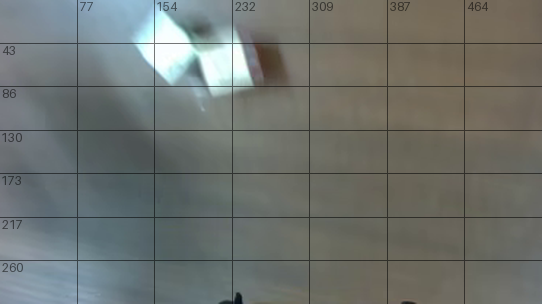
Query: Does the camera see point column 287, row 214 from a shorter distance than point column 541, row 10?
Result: no
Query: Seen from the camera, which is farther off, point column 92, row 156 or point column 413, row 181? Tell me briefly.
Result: point column 92, row 156
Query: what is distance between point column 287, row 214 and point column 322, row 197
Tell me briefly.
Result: ~30 mm
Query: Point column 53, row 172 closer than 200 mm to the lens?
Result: no
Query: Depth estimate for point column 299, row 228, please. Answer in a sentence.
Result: Its depth is about 344 mm.
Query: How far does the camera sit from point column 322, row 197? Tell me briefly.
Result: Somewhere near 335 mm.
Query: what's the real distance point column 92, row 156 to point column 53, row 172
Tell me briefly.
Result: Around 39 mm, point to point.
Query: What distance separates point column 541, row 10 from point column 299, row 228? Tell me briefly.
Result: Around 216 mm, point to point.
